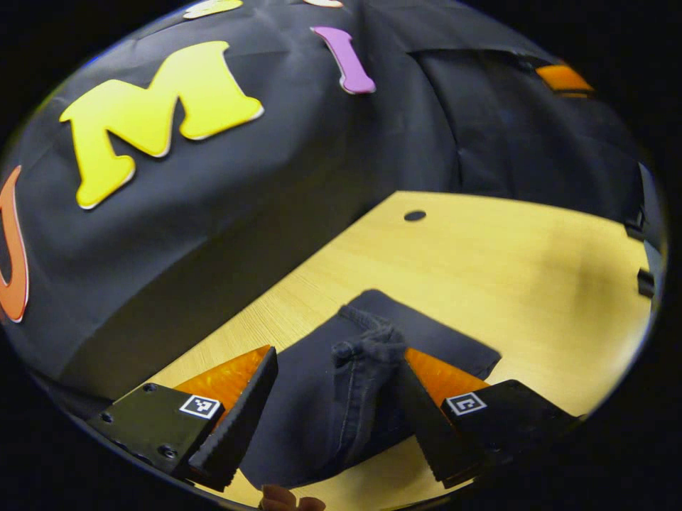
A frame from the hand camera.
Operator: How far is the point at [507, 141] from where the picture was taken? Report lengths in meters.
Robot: Depth: 0.471 meters.
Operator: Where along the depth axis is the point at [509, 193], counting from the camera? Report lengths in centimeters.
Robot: Close to 58.0 centimeters.
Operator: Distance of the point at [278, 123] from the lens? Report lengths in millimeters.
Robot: Around 260 millimeters.
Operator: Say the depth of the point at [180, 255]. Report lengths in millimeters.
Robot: Roughly 238 millimeters.
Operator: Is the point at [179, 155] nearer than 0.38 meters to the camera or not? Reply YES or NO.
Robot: YES
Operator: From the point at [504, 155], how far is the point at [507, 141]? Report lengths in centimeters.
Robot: 5.8 centimeters
